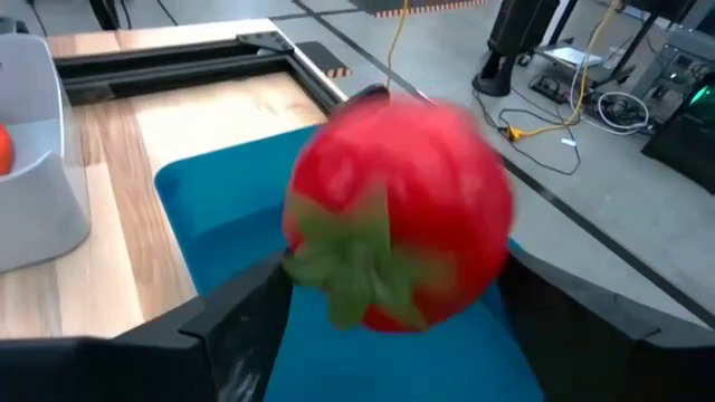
Query: Suppose the red tomato-like fruit at (398, 217) stays put and the orange tomato at (6, 143) gets nudged toward it. Seen from the camera, does the orange tomato at (6, 143) slide left or right?
[A] right [B] left
Result: [A] right
Query: If the red tomato-like fruit at (398, 217) were moved to exactly where the orange tomato at (6, 143) is, would it look bigger in the photo?
[A] yes [B] no
Result: [B] no
Query: If the red tomato-like fruit at (398, 217) tows the orange tomato at (6, 143) behind it, which way is the pair heading in the image, right or left?
[A] left [B] right
Result: [B] right
Query: In a depth visualization where nearer surfaces are drawn brighter, which would appear darker, the red tomato-like fruit at (398, 217) or the orange tomato at (6, 143)?
[A] the red tomato-like fruit [B] the orange tomato
Result: [B] the orange tomato
